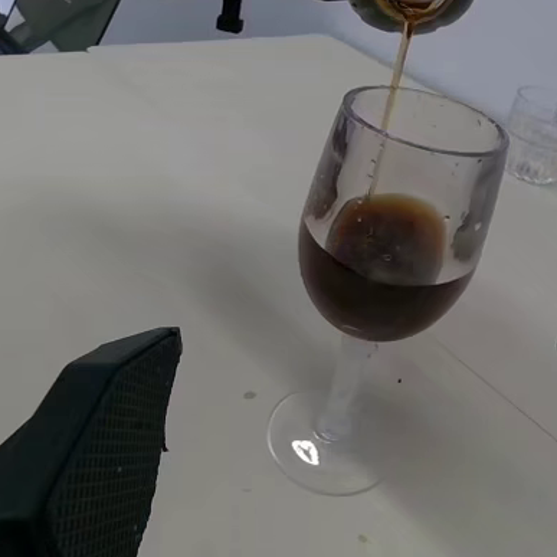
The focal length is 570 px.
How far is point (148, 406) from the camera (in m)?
0.085
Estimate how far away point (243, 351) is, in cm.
32.5
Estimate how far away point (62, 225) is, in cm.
38.7
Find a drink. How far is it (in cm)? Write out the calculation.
Position in the image: (370, 277)
Edge pixels: (313, 299), (445, 238)
Apparent span = √((445 − 313)² + (299 − 238)²) = 145 px
Physical span ≈ 5.3 cm
Depth = focal length × physical span / apparent span = 570 × 5.3 / 145 = 20.8 cm
